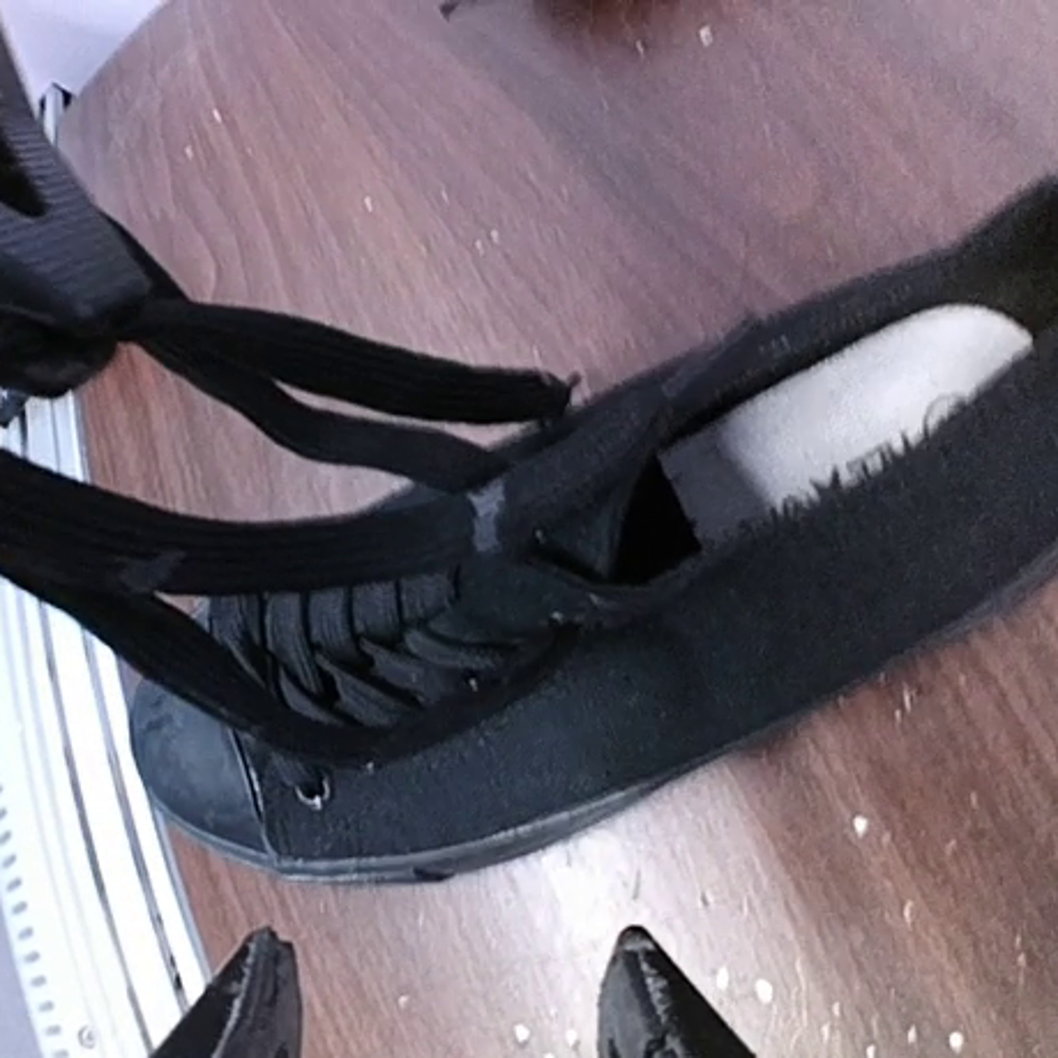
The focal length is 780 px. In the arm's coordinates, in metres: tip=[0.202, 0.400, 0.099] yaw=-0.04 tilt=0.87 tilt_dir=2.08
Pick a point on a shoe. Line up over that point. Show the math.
Shoe: at (787, 432)
Going straight down, the gripper lands at: (644, 883)
Error right in the image ≈ 0.044 m
Error up in the image ≈ 0.089 m
Image right, in the arm's axes = (cos(yaw), sin(yaw)) = (cos(-0.04), sin(-0.04)) = (0.999, -0.040)
Image up, in the arm's axes = (-sin(yaw), cos(yaw)) = (0.040, 0.999)
Move = error right × image right + error up × image up = 0.044 × (0.999, -0.040) + 0.089 × (0.040, 0.999) = (0.048, 0.087) m
Target = tip + move = (0.202, 0.400) + (0.048, 0.087) = (0.250, 0.487) m
Length of the move = √(0.048² + 0.087²) = 0.099 m
Already lined up (within 0.02 m)? 0.099 ≥ 0.02, so no
